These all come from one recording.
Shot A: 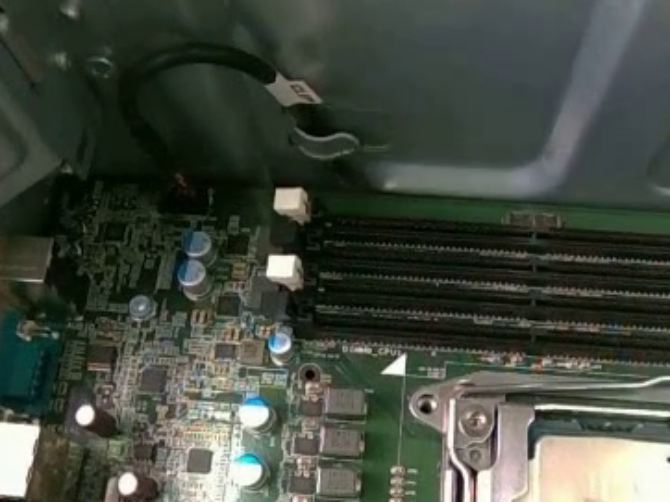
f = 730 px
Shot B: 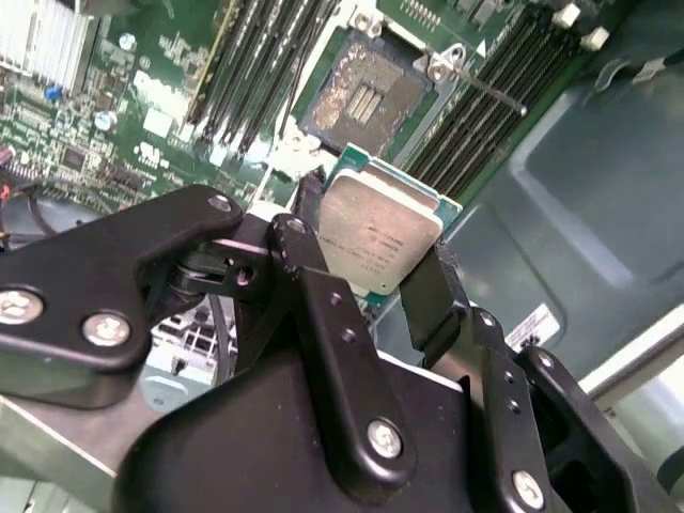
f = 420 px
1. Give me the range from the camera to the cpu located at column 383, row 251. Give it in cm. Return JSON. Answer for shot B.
{"estimate_cm": 15.0}
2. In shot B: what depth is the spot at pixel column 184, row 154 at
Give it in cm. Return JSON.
{"estimate_cm": 24.7}
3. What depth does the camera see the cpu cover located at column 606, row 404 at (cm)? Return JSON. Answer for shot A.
{"estimate_cm": 18.7}
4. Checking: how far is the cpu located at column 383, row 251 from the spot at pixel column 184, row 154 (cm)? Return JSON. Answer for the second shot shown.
{"estimate_cm": 15.5}
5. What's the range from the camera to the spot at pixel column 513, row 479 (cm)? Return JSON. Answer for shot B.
{"estimate_cm": 6.8}
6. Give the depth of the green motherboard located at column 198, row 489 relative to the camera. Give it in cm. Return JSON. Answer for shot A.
{"estimate_cm": 18.7}
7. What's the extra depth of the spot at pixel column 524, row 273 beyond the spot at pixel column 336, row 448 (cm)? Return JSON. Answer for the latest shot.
{"estimate_cm": 14.2}
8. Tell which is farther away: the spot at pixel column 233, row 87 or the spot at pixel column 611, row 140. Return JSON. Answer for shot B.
{"estimate": "spot at pixel column 233, row 87"}
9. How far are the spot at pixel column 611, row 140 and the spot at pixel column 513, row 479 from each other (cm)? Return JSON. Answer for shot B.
{"estimate_cm": 18.2}
